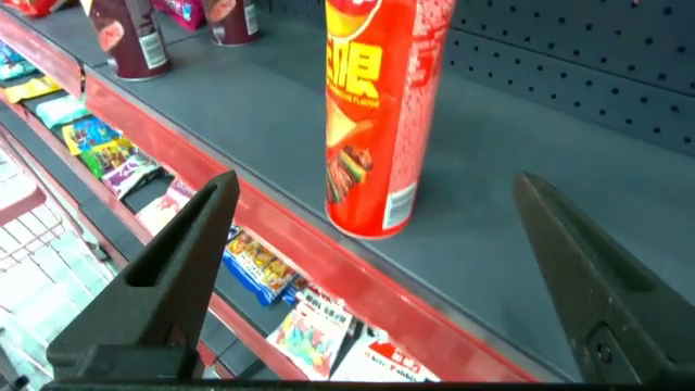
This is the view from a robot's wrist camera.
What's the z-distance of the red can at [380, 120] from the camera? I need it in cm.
18.0
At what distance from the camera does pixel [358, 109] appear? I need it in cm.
17.9
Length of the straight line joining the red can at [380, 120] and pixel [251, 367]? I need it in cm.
95.8
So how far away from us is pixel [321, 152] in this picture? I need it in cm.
30.7
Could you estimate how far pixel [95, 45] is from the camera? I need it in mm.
453
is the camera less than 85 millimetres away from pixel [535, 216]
no
